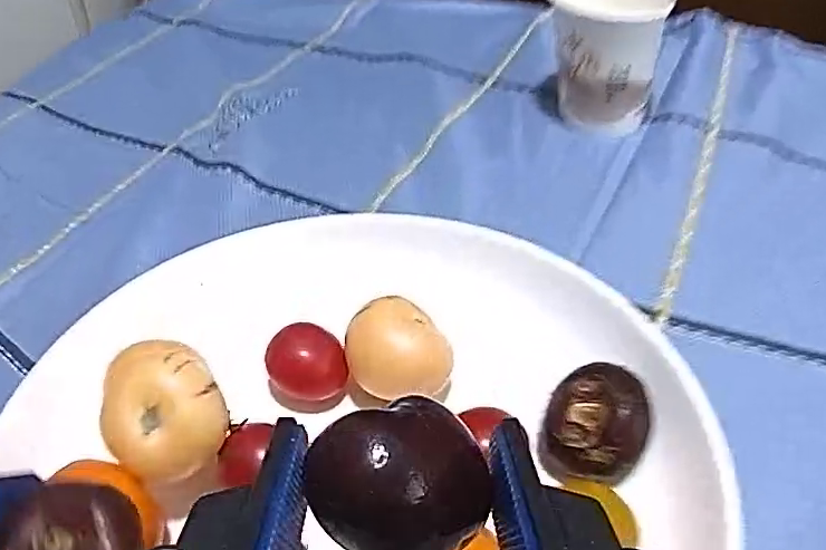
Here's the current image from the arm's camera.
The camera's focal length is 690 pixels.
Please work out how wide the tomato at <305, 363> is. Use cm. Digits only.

3.0

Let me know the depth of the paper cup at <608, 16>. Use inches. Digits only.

13.5

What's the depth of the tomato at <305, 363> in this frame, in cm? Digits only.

24.6

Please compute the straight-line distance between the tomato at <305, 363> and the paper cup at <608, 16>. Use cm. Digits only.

24.5

